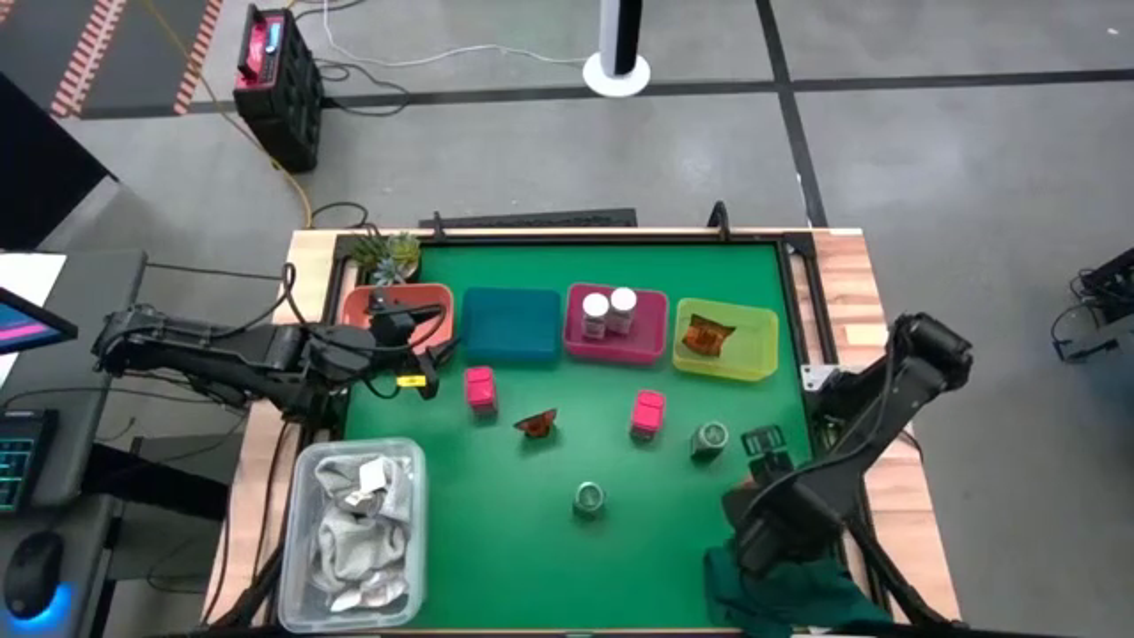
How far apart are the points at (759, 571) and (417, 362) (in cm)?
52.1
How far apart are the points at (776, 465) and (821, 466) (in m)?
0.180
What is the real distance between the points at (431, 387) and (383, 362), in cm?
7.7
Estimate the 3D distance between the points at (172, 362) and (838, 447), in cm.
88.9
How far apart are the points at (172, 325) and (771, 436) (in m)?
0.815
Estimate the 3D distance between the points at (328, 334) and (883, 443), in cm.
64.9
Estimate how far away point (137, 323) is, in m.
0.727
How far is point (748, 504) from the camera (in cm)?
75.2
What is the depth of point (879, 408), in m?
0.611
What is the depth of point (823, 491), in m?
0.599
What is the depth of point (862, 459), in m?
0.604
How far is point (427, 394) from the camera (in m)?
0.798
